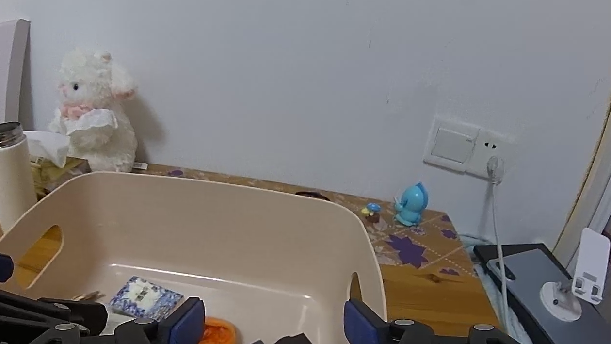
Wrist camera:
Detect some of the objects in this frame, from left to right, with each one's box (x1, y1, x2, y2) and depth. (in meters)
- tissue pack: [31, 157, 90, 199]; 0.434 m
- white plush sheep: [49, 49, 137, 172]; 0.479 m
- blue toy figurine: [395, 182, 429, 226]; 0.551 m
- white wall socket: [465, 128, 515, 179]; 0.563 m

